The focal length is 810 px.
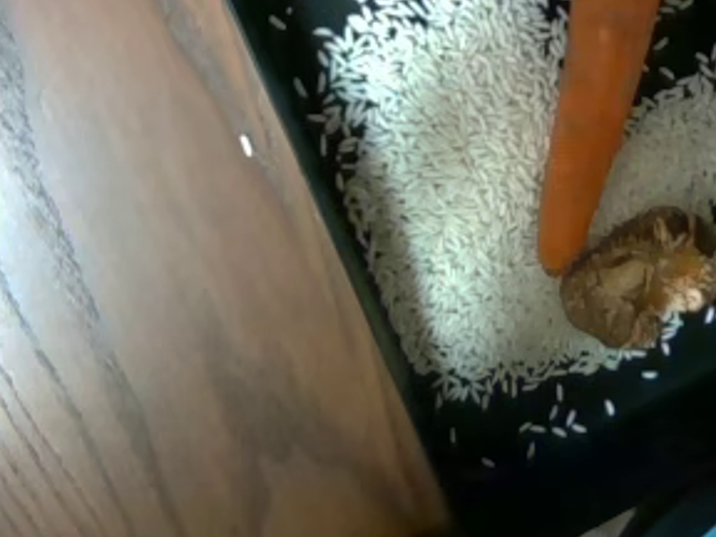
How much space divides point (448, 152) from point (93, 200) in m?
0.109

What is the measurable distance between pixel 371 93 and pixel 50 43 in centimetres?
9.1

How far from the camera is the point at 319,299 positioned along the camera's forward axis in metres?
0.275

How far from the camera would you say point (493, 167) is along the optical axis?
0.880 feet

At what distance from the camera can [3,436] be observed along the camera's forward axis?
0.270 m

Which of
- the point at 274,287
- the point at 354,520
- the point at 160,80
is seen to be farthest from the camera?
the point at 354,520

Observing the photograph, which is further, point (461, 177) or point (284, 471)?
point (284, 471)

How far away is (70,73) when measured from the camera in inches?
9.69

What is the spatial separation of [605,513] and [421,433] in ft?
0.243

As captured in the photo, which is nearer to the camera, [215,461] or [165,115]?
[165,115]

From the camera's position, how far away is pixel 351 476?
29.4 cm

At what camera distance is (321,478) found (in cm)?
29.2

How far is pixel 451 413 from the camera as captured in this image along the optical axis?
290 millimetres

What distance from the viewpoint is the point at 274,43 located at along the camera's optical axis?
9.79 inches

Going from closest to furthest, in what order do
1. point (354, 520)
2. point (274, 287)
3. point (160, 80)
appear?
point (160, 80) → point (274, 287) → point (354, 520)

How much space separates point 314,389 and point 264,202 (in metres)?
0.067

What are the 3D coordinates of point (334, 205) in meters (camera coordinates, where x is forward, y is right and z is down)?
(0.261, -0.006, -0.020)

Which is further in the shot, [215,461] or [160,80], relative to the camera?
[215,461]

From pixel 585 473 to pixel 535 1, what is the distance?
0.172 m

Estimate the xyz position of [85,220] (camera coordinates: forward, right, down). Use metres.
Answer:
(0.257, -0.080, -0.014)

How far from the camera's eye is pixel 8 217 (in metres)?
0.254

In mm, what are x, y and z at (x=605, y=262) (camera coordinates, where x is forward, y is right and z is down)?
(263, 83, -2)

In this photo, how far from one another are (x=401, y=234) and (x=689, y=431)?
13.8 centimetres
